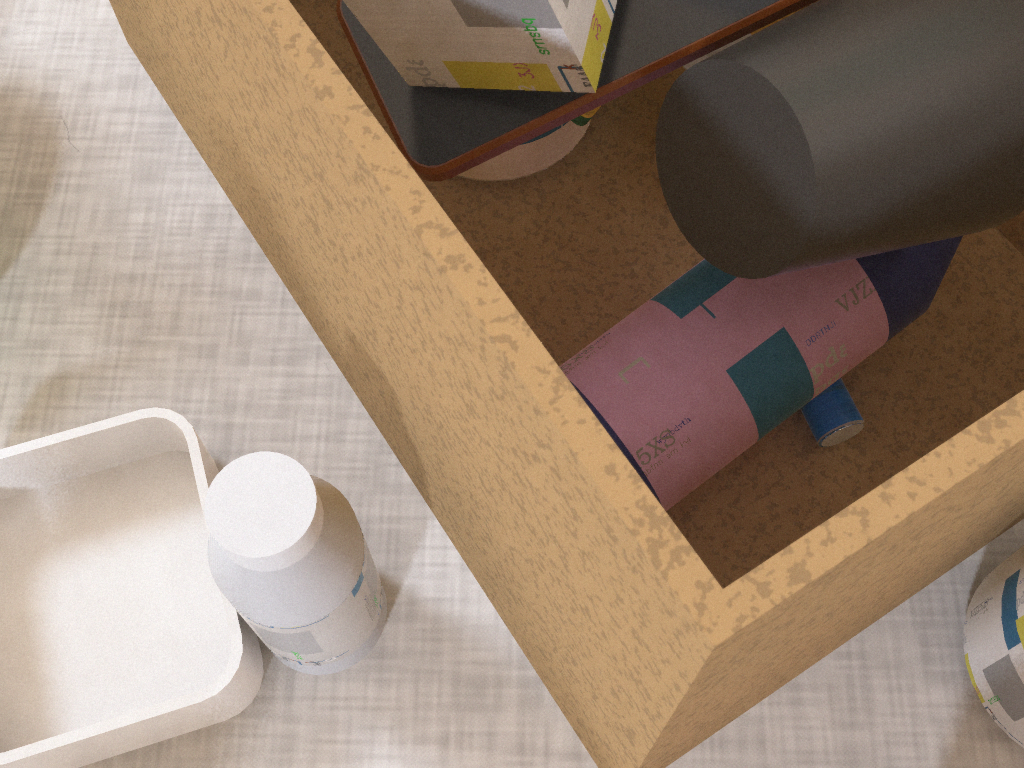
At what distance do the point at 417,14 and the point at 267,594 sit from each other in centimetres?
16.2

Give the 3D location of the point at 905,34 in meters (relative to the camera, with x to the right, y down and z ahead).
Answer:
(0.102, -0.090, 0.312)

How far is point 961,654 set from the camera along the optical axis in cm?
41.7

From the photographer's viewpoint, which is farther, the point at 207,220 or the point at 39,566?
the point at 207,220

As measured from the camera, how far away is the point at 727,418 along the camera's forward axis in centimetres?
38.8

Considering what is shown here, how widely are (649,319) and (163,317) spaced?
0.20 metres

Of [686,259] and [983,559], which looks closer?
[983,559]

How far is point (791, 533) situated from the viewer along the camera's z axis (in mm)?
433

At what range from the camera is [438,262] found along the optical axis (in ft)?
0.76

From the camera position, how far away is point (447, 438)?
0.33m

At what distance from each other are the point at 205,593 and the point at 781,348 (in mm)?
216

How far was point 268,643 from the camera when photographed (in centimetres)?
38.6

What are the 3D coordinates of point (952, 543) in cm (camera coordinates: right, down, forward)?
(11.9, 4.3, 32.6)

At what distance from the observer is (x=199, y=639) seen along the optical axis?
0.42 meters

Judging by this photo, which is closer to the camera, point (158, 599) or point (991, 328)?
point (158, 599)

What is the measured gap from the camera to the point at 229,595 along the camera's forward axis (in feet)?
1.13

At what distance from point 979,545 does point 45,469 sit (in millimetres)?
327
